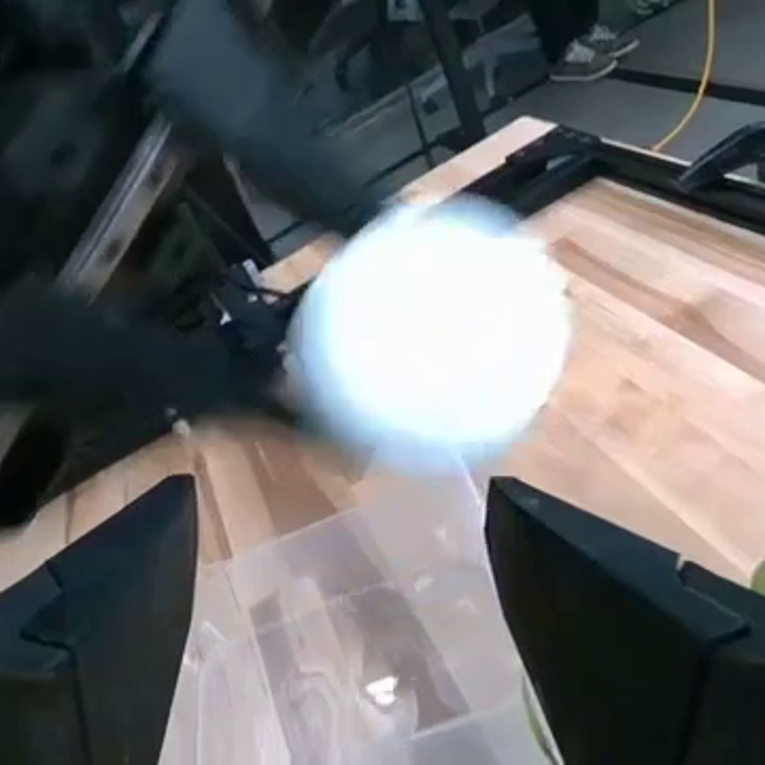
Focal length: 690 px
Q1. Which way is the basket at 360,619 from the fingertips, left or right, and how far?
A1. right: 0.030 m

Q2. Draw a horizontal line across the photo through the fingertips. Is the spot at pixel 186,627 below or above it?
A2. below

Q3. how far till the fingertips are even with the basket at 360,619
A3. 0.209 m

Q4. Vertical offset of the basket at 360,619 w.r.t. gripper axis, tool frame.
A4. down: 0.194 m

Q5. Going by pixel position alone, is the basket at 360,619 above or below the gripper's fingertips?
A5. below

